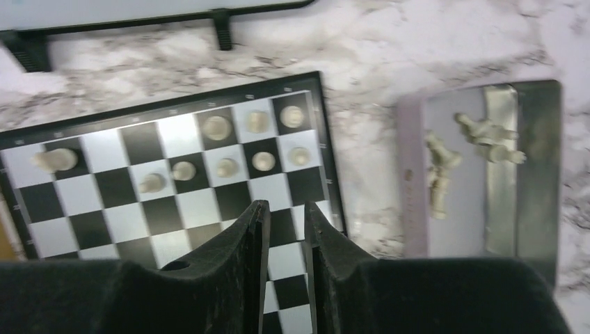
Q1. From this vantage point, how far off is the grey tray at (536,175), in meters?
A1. 0.267 meters

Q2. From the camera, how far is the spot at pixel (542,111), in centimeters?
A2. 25.2 centimeters

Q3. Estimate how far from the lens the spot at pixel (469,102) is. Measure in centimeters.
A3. 27.7 centimeters

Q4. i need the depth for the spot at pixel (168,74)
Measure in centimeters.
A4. 25.7 centimeters

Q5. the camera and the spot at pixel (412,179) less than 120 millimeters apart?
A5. No

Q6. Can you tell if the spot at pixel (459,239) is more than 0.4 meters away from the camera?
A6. No

